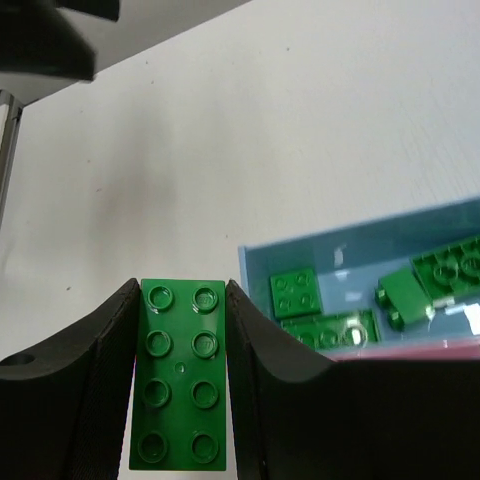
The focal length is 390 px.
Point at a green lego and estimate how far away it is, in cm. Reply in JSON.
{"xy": [177, 434], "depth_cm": 12.7}
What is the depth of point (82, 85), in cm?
54.6
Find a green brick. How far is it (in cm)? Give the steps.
Pixel: (464, 269)
Opposite edges: (454, 244), (471, 294)
Span in pixels = √((471 − 454)² + (294 − 244)²) = 53 px
Physical span ≈ 3.3 cm
Depth = focal length × physical span ÷ span in pixels = 390 × 3.3 ÷ 53 = 24.3 cm
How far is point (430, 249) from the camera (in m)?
0.263
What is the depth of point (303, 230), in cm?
32.2
